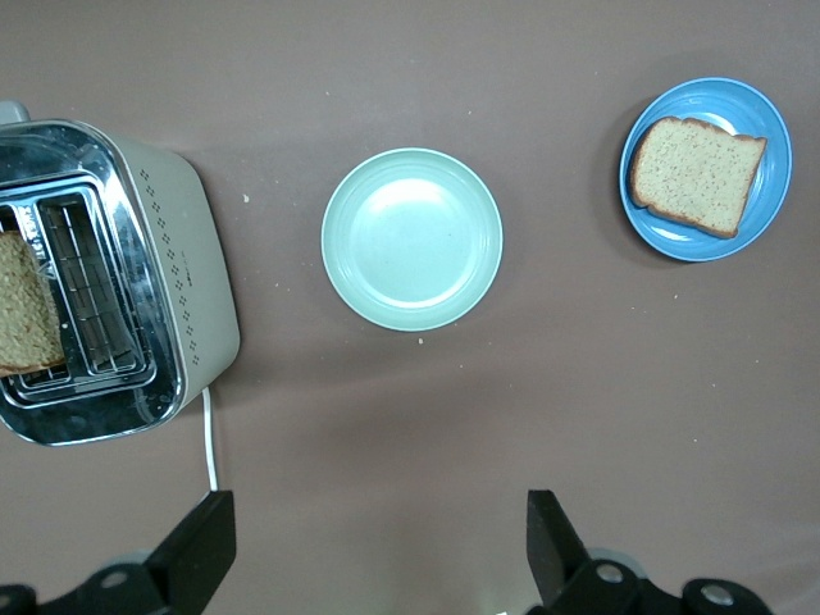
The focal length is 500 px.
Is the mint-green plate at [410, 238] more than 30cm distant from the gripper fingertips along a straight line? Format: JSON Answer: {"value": true}
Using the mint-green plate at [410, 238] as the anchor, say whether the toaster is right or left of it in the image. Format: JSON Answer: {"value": "left"}
